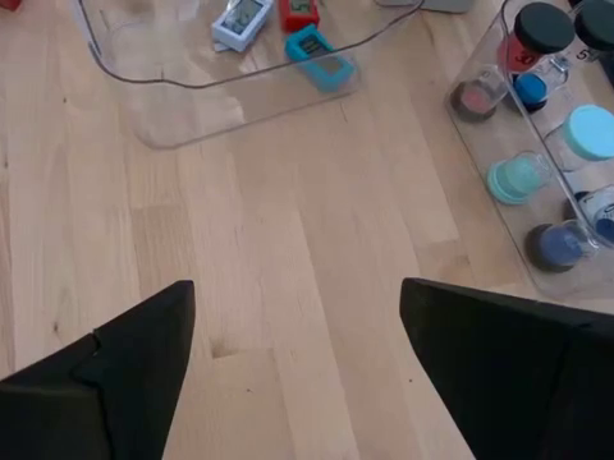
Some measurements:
- Seen from the wrist camera, is moving the red block at pixel (293, 23) toward the jar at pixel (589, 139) a move to the right or to the left?
= right
- Using the jar as the anchor, which vertical direction in the image is the red block at pixel (293, 23)? Answer up or down.
= up
